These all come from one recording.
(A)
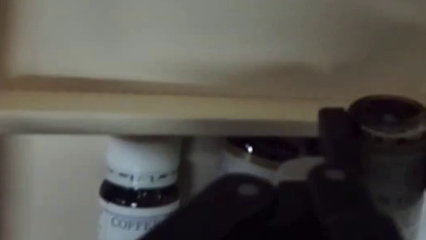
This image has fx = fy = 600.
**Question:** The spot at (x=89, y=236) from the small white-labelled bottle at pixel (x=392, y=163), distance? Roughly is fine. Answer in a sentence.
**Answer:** The direct distance between the spot at (x=89, y=236) and the small white-labelled bottle at pixel (x=392, y=163) works out to 4 in.

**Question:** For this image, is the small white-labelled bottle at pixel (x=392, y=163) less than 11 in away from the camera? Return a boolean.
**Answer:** true

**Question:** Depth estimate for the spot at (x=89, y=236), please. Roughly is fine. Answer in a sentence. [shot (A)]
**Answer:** The depth of the spot at (x=89, y=236) is 8 in.

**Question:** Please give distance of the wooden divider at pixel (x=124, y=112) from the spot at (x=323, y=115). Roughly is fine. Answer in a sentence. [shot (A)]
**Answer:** From the wooden divider at pixel (x=124, y=112) to the spot at (x=323, y=115) it is 2 in.

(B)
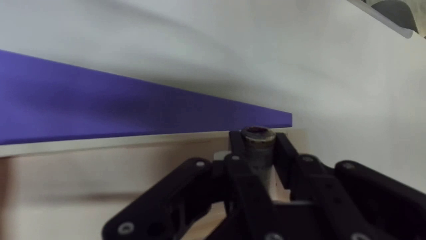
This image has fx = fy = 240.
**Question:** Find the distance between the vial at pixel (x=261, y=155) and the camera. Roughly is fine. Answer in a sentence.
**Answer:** From the viewpoint of this photo, the vial at pixel (x=261, y=155) is 6 in away.

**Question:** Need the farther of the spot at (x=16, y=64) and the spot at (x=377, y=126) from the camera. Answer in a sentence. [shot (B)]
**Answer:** Seen from the camera, of the spot at (x=16, y=64) and the spot at (x=377, y=126) the further one is the spot at (x=377, y=126).

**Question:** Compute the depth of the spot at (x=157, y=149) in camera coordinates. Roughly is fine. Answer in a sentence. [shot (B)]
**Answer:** The estimated depth of the spot at (x=157, y=149) from the camera is 8 in.

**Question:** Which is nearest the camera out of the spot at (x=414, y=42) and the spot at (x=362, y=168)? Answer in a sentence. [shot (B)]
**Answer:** Between the spot at (x=362, y=168) and the spot at (x=414, y=42), the nearer to the camera turns out to be the spot at (x=362, y=168).

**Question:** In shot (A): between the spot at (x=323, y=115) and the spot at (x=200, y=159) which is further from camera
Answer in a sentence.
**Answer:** Between the spot at (x=323, y=115) and the spot at (x=200, y=159), the object deeper in the scene is the spot at (x=200, y=159).

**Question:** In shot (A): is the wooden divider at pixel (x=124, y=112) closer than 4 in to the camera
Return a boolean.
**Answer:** false

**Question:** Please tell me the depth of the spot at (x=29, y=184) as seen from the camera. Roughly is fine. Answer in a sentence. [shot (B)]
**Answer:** The spot at (x=29, y=184) has a depth from the camera of 6 in.

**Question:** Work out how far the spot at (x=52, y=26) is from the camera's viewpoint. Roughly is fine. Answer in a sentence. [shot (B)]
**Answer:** The spot at (x=52, y=26) lies at roughly 7 in from the camera.

